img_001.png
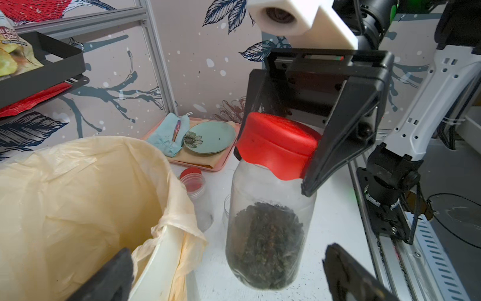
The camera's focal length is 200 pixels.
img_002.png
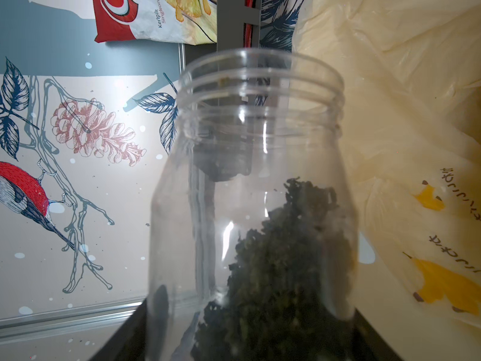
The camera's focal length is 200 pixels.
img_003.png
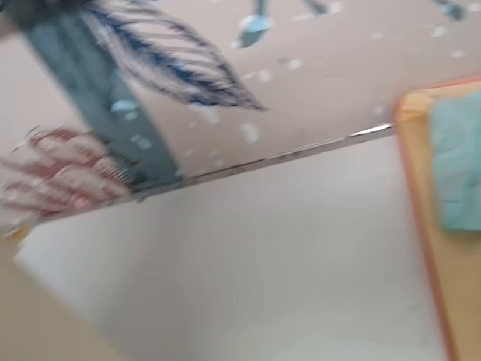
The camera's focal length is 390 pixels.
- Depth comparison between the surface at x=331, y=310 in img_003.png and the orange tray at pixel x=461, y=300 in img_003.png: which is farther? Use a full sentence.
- Seen from the camera, of the surface at x=331, y=310 in img_003.png and the orange tray at pixel x=461, y=300 in img_003.png the further one is the surface at x=331, y=310 in img_003.png.
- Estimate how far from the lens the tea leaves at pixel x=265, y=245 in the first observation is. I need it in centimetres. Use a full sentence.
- Measured from the camera, the tea leaves at pixel x=265, y=245 in the first observation is 16.3 cm away.
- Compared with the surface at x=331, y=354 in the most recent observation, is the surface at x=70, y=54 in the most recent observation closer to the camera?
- no
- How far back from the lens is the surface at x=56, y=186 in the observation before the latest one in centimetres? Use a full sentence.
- The distance between the lens and the surface at x=56, y=186 in the observation before the latest one is 42.2 cm.
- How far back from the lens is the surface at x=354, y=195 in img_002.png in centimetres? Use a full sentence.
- The surface at x=354, y=195 in img_002.png has a depth from the camera of 21.7 cm.
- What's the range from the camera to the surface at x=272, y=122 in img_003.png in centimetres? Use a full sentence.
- The surface at x=272, y=122 in img_003.png has a depth from the camera of 49.6 cm.
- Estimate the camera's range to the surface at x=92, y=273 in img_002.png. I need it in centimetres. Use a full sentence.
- The surface at x=92, y=273 in img_002.png has a depth from the camera of 50.8 cm.
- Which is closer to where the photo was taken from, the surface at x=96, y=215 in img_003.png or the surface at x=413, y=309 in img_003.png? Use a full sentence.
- Measured from the camera, the closer of the surface at x=96, y=215 in img_003.png and the surface at x=413, y=309 in img_003.png is the surface at x=413, y=309 in img_003.png.
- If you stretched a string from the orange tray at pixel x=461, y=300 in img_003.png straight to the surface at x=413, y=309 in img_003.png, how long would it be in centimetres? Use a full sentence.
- In the real scene, the orange tray at pixel x=461, y=300 in img_003.png and the surface at x=413, y=309 in img_003.png are separated by 3.8 cm, point to point.
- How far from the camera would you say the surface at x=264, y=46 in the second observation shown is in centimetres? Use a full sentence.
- The surface at x=264, y=46 in the second observation shown lies at roughly 40.3 cm from the camera.
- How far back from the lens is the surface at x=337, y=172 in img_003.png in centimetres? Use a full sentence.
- Along the camera's viewing axis, the surface at x=337, y=172 in img_003.png is 43.5 cm out.
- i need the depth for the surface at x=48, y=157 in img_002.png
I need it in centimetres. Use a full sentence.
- Seen from the camera, the surface at x=48, y=157 in img_002.png lies at a depth of 40.0 cm.
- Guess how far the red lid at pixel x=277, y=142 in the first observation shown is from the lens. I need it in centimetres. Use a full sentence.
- The red lid at pixel x=277, y=142 in the first observation shown sits 13.9 cm from the camera.
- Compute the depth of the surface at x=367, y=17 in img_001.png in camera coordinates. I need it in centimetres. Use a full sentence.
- The camera sees the surface at x=367, y=17 in img_001.png at a depth of 17.5 cm.
